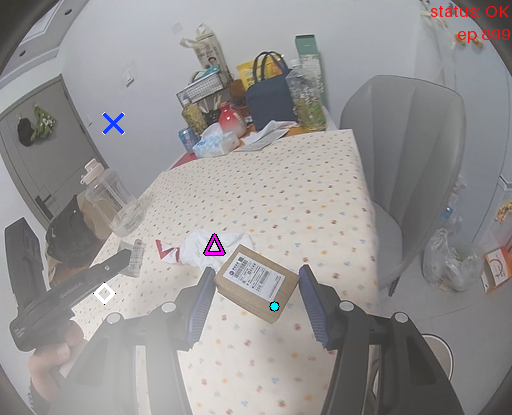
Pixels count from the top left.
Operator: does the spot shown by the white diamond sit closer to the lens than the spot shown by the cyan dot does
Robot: no
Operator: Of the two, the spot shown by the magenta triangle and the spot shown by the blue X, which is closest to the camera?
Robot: spot shown by the magenta triangle
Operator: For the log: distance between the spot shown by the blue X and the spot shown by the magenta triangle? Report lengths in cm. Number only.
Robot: 157.4
